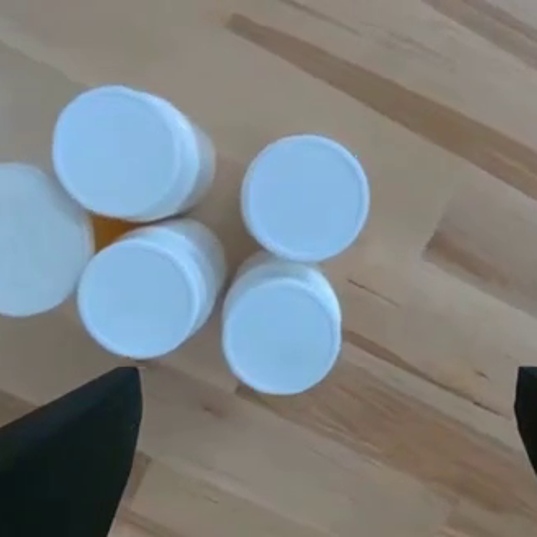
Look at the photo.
Which direction, left or right, must x grow across the image so that the cap at [12, 226] gets a smaller x than the white bottle at [133, 154]? Right.
Suppose the image were accidentally flipped horizontally. Would the cap at [12, 226] then show up to the left or right of the white bottle at [133, 154]? Right.
